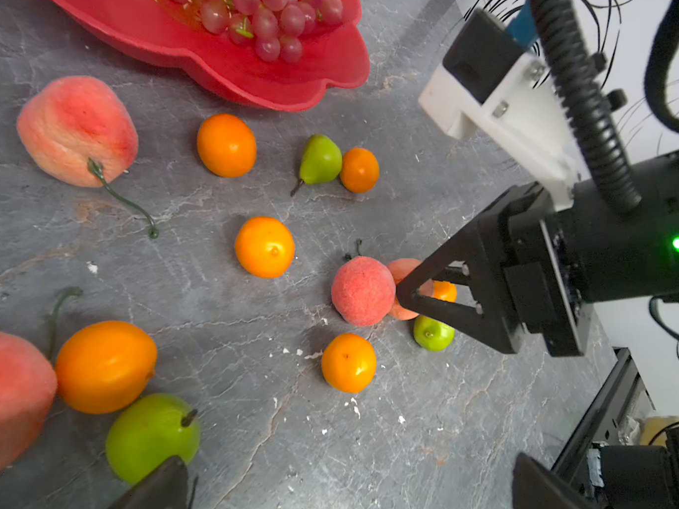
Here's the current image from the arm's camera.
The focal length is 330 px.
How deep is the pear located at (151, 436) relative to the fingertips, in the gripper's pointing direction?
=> Approx. 2.4 centimeters
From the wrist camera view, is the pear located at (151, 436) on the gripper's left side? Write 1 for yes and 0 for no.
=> 1
